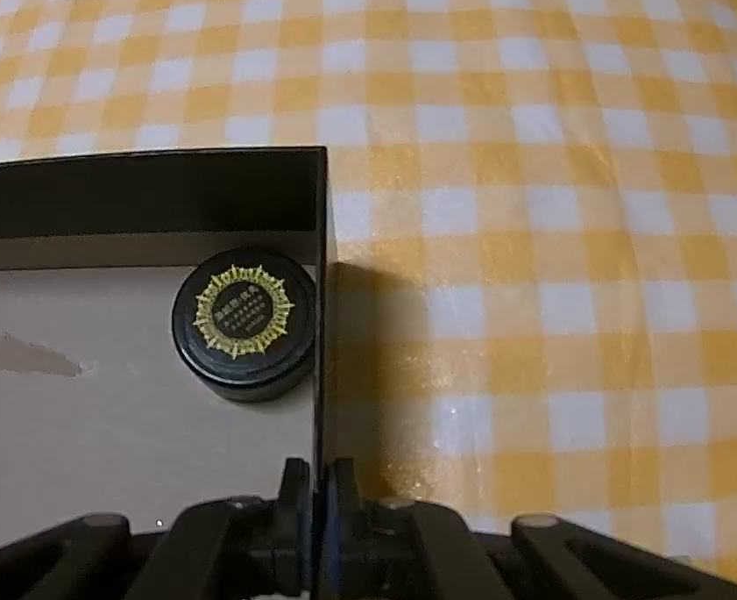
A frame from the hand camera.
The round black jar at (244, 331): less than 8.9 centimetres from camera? No
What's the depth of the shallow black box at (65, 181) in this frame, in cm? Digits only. 15.9
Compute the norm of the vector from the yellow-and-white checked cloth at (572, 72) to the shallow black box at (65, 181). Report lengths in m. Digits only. 0.197
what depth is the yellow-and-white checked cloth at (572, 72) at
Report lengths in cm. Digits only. 25.0
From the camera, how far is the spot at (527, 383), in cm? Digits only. 20.0
